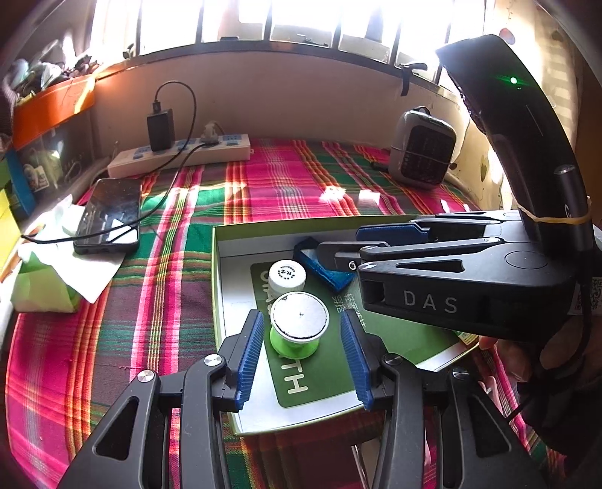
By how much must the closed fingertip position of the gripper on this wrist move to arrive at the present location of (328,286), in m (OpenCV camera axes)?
(0.023, -0.010, 0.058)

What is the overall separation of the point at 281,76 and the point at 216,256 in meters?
0.409

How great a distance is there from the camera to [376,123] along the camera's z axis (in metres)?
0.459

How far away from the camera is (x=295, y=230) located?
19.6cm

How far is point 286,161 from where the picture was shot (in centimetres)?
36.2

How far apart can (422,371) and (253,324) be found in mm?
77

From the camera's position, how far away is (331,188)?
0.312 meters

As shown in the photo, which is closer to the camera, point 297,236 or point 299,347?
point 299,347

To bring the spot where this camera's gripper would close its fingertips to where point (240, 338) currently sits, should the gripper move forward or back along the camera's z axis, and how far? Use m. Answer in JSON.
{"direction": "back", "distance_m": 0.038}

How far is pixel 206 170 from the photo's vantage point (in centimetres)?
31.3

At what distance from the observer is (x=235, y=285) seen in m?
0.177

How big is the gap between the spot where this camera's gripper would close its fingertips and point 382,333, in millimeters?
75

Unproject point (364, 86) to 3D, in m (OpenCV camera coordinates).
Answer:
(0.141, -0.369, 0.394)

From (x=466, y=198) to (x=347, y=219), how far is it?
0.387 meters

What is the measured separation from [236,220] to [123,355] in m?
0.170

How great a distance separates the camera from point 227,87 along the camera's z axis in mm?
353

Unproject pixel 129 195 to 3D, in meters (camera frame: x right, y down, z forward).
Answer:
(-0.218, -0.077, 0.231)

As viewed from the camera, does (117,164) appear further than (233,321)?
Yes

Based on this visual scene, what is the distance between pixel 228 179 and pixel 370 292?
0.895 ft

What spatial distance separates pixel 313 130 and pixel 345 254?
42.0 cm

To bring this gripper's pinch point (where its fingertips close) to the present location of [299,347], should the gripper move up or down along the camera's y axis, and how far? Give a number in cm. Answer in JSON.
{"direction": "down", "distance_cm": 2.4}

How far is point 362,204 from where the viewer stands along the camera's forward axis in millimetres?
291

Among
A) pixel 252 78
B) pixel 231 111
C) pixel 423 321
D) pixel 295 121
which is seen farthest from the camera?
pixel 295 121

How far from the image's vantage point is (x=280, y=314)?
0.422 feet

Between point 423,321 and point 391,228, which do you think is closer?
point 423,321

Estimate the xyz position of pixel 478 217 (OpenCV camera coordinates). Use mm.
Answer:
(114, -25, 115)

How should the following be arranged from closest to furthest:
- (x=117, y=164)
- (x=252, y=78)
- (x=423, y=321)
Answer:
(x=423, y=321) → (x=117, y=164) → (x=252, y=78)
